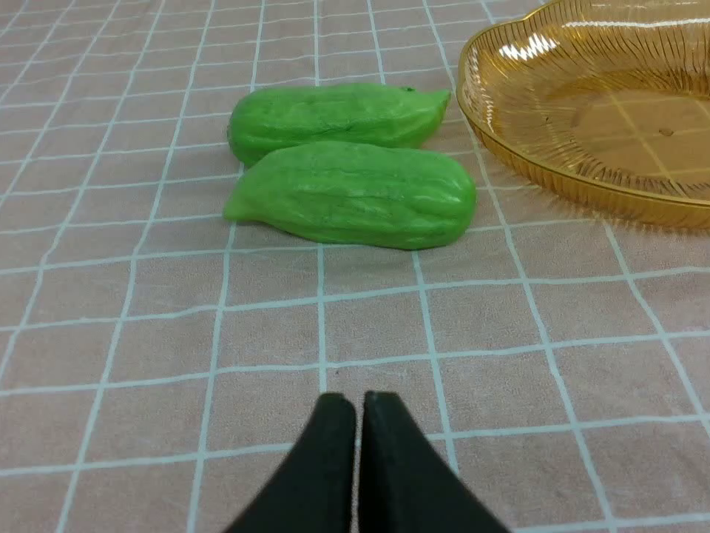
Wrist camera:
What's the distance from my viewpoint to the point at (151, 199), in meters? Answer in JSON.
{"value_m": 0.389}
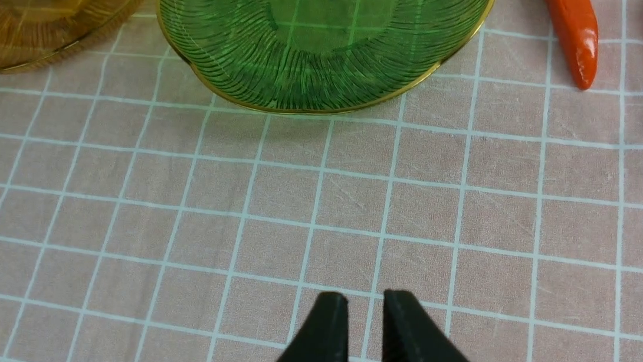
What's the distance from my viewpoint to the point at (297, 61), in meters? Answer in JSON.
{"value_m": 0.416}
